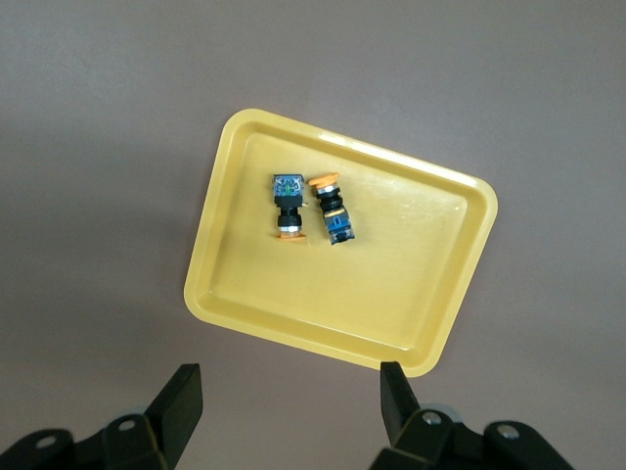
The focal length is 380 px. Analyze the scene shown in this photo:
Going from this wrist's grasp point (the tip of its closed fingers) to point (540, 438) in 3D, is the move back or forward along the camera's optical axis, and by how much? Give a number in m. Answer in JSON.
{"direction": "back", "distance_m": 0.065}

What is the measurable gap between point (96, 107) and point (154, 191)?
11.8cm

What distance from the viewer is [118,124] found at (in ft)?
1.483

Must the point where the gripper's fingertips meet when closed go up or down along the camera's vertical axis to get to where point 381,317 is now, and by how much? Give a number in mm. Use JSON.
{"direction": "down", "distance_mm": 47}

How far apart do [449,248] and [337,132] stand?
0.201m

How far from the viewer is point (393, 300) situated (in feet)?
1.618

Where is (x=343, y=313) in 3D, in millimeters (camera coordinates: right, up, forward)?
(38, -101, 497)

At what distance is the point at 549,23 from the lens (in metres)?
0.427

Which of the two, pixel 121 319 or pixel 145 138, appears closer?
pixel 145 138

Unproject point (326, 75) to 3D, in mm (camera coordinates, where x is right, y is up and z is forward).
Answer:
(13, 187, 440)

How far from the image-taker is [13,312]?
19.58 inches

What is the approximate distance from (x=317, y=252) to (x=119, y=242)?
0.252 m

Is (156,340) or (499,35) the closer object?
(499,35)

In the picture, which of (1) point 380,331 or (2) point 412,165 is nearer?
(2) point 412,165

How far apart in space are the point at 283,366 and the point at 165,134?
0.333m

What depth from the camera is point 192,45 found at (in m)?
0.435

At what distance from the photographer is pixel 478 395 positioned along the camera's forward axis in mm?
516

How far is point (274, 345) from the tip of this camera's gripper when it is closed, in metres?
0.353

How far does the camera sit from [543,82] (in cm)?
43.9

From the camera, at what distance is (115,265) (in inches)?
19.08

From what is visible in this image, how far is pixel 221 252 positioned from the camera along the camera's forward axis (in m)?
0.481

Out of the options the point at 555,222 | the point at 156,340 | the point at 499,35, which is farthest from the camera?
the point at 156,340

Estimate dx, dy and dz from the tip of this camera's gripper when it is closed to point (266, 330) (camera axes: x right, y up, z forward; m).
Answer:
(-0.050, -0.058, 0.311)

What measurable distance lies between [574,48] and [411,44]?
0.188 m

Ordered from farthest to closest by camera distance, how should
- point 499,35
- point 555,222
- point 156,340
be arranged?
point 156,340, point 555,222, point 499,35

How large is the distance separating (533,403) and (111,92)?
0.680 m

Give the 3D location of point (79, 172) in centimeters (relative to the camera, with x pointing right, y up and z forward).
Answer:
(-29.0, 7.9, 46.3)
